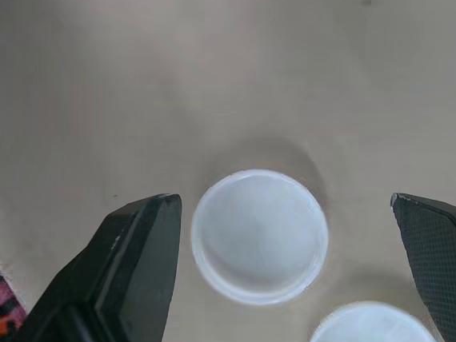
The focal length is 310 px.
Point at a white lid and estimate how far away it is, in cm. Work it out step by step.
Pixel: (260, 237)
Opposite edges: (191, 237), (327, 237)
Span in the image = 327 − 191 = 136 px
Physical span ≈ 5.8 cm
Distance = focal length × physical span / span in the image = 310 × 5.8 / 136 = 13.2 cm
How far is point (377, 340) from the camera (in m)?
0.123
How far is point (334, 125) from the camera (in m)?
0.144
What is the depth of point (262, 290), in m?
0.132
